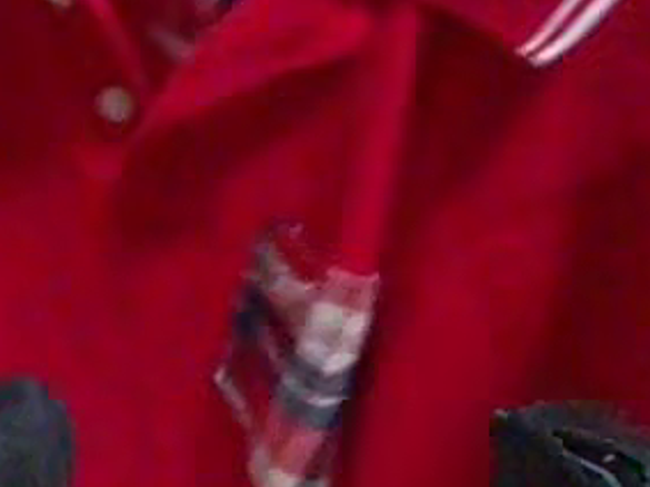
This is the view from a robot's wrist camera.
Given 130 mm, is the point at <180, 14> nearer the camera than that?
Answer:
No.
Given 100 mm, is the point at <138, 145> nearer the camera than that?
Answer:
No.
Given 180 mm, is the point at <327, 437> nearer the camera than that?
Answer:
No.
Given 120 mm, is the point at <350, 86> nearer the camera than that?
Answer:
No.
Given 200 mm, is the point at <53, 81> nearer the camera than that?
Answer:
No.
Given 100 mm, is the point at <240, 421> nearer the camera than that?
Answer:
No.
